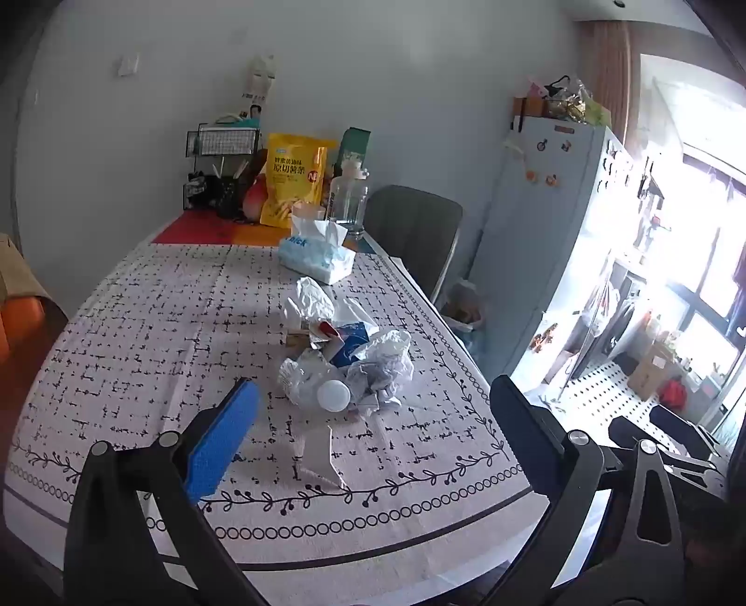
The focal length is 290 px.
the white cap at (332, 394) width (m): 0.03
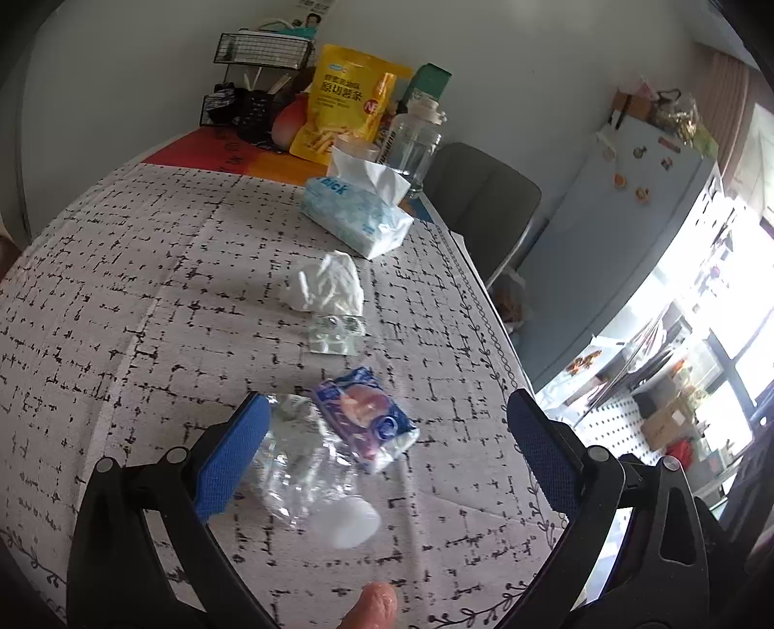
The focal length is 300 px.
the tissue pack at (372, 226) width (m): 0.07
